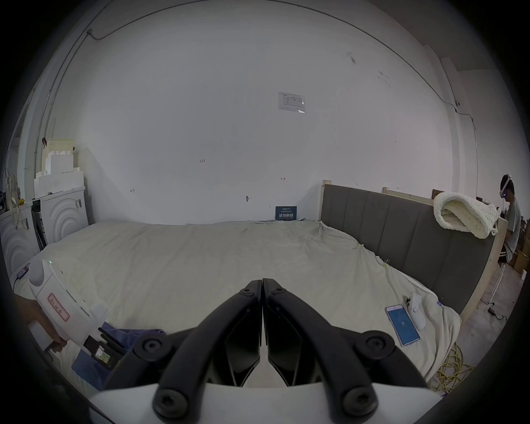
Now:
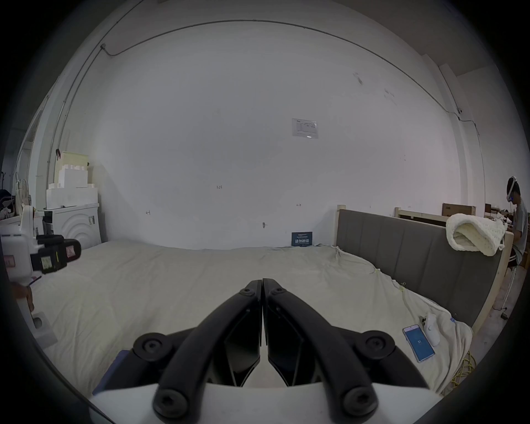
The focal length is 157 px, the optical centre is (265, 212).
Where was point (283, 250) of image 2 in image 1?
[266, 223]
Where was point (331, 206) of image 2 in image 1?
[317, 181]
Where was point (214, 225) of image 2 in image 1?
[197, 199]
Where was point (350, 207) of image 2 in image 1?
[336, 182]
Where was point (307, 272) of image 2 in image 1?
[288, 245]
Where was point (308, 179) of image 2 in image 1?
[293, 153]
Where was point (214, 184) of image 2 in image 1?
[197, 158]
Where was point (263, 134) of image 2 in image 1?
[248, 107]
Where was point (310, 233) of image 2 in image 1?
[294, 208]
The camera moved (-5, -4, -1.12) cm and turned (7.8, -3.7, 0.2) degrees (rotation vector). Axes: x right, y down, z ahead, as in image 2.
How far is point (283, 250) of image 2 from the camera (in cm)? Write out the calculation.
In image 1: (266, 223)
Lens distortion: small
Corrected for the turn = (266, 223) rotated by (-7.8, 3.7, -0.2) degrees = (276, 245)
Shift in x = 276 - 283 = -7 px, too small to triangulate
Depth: about 110.1 cm
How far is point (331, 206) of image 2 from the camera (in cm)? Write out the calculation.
In image 1: (317, 181)
Lens distortion: small
Corrected for the turn = (317, 181) rotated by (-7.8, 3.7, -0.2) degrees = (327, 202)
Shift in x = 327 - 331 = -4 px, too small to triangulate
Depth: about 124.3 cm
